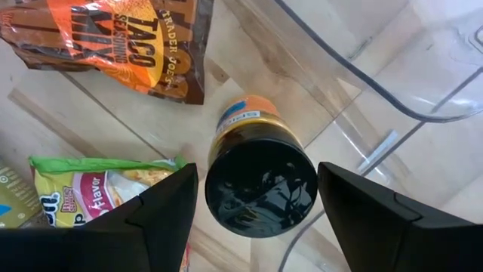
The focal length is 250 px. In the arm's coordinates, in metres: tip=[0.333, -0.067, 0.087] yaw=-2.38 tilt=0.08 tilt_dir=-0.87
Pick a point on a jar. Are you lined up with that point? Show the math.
Jar: at (259, 174)
Where the gripper would land: (263, 177)
Gap right in the image ≈ -0.002 m
Gap up in the image ≈ 0.008 m
Image right, in the arm's axes = (cos(yaw), sin(yaw)) = (cos(-2.38), sin(-2.38)) = (-0.724, -0.690)
Image up, in the arm's axes = (-sin(yaw), cos(yaw)) = (0.690, -0.724)
Move = gap right × image right + gap up × image up = -0.002 × (-0.724, -0.690) + 0.008 × (0.690, -0.724) = (0.007, -0.004) m
Target = tip + move = (0.333, -0.067) + (0.007, -0.004) = (0.340, -0.071) m
Distance to move = √(0.007² + (-0.004)²) = 0.008 m
Lined up (within 0.02 m)? 0.008 < 0.02, so yes
